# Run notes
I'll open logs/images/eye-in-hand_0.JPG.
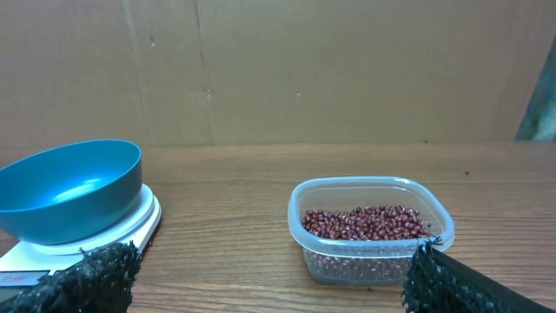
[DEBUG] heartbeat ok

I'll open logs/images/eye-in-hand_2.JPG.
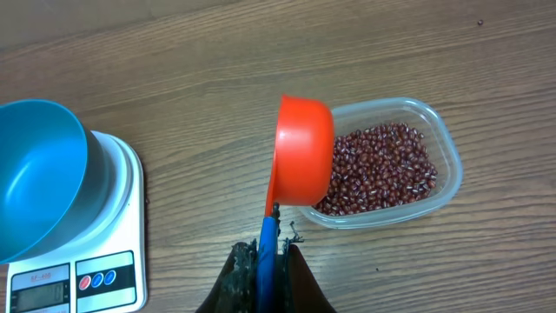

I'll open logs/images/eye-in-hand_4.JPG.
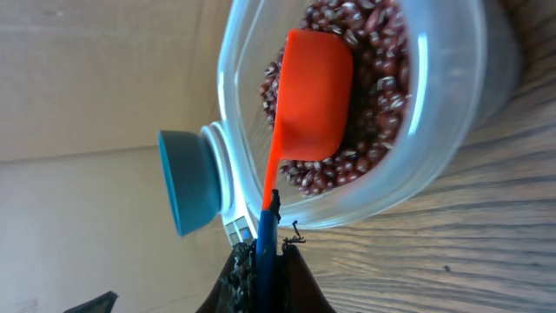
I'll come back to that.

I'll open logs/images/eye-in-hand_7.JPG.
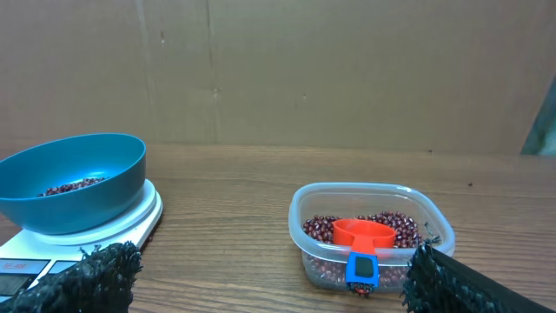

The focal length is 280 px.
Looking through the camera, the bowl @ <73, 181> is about 404 millimetres away.
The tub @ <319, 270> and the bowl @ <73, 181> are 366 millimetres apart.
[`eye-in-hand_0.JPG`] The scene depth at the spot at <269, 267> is 321 millimetres.
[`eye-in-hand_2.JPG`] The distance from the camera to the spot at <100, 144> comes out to 317 millimetres.
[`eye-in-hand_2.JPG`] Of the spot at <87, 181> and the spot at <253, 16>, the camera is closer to the spot at <87, 181>.
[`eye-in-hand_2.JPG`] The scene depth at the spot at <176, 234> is 333 millimetres.
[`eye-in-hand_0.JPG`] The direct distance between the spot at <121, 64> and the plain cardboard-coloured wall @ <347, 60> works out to 465 millimetres.
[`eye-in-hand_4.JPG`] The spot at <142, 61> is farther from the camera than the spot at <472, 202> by 490 millimetres.
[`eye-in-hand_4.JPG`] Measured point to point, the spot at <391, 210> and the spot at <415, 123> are 124 millimetres apart.
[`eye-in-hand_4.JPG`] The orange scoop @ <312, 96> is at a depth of 117 millimetres.
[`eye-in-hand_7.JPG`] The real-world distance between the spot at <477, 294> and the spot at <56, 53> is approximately 777 millimetres.
